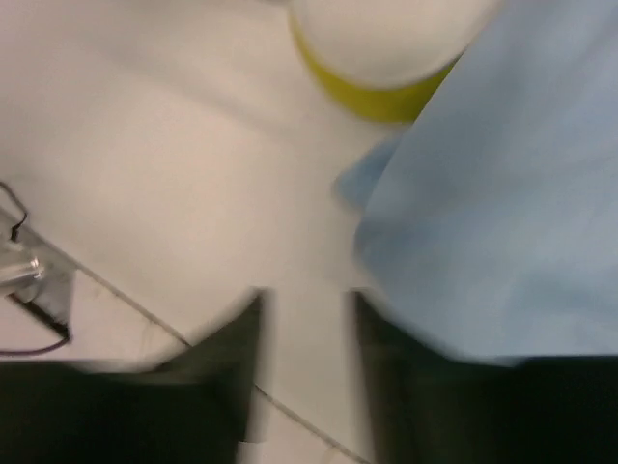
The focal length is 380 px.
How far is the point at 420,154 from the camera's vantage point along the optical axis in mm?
249

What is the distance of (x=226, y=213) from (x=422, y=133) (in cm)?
18.6

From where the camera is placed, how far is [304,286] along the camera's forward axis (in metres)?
0.33

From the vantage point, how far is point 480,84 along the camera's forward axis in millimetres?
229

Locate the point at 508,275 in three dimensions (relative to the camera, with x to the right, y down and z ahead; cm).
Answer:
(13.1, 2.7, 25.3)

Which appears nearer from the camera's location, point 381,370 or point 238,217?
point 381,370

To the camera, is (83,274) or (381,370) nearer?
(381,370)

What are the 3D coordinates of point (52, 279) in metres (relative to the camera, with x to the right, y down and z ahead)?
(-0.330, 0.057, 0.474)

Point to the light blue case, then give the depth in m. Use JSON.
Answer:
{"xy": [512, 192], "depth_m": 0.240}

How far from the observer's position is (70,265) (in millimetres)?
459

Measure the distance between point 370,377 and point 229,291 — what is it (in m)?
0.30

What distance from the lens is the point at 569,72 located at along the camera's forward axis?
21.5cm

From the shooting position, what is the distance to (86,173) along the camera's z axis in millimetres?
418

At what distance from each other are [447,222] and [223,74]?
21.6cm

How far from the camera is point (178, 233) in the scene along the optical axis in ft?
1.24

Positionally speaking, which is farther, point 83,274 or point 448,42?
point 83,274

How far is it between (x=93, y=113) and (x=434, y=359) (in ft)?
1.42

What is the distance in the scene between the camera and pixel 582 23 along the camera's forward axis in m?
0.21

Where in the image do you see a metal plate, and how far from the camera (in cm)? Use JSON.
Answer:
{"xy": [56, 288], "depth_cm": 47.4}
